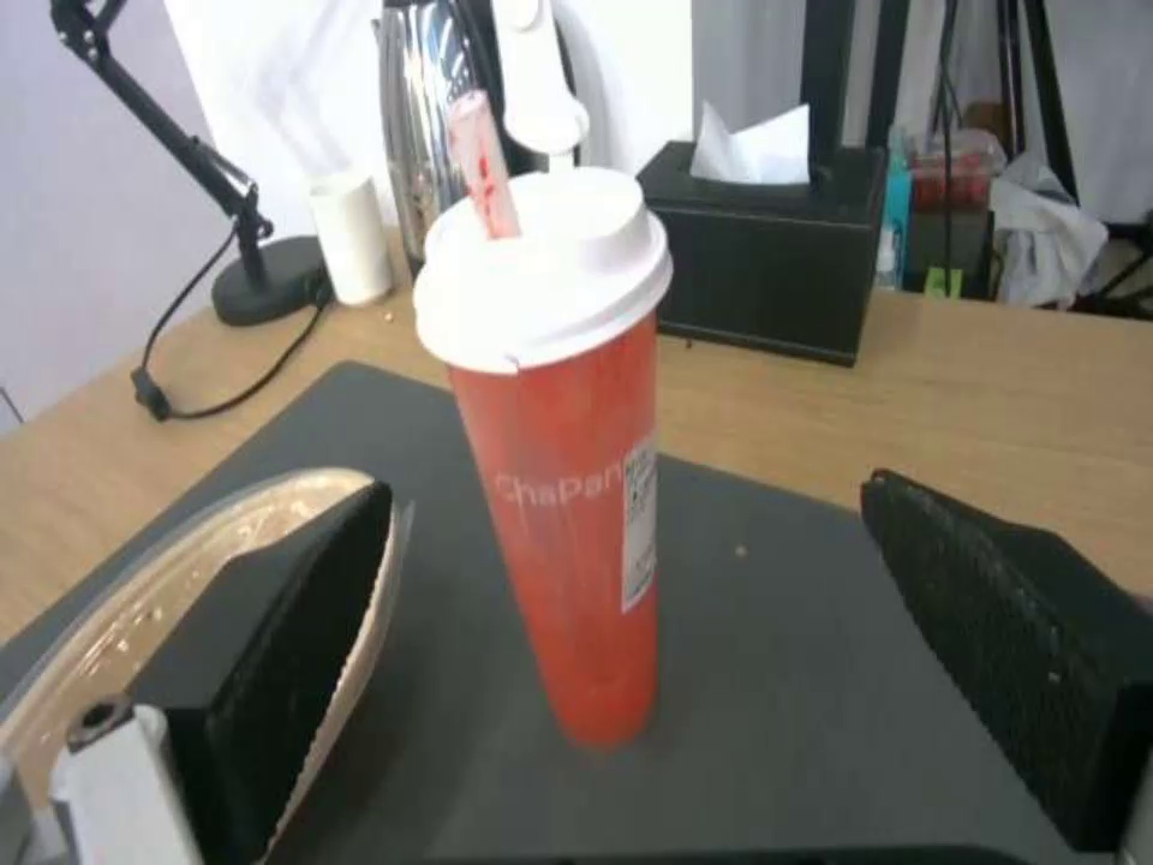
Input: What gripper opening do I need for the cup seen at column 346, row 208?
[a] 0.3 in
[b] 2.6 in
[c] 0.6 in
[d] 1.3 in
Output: b
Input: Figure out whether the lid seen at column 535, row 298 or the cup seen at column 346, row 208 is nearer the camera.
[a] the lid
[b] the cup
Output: a
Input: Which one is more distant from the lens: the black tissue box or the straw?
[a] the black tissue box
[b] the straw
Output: a
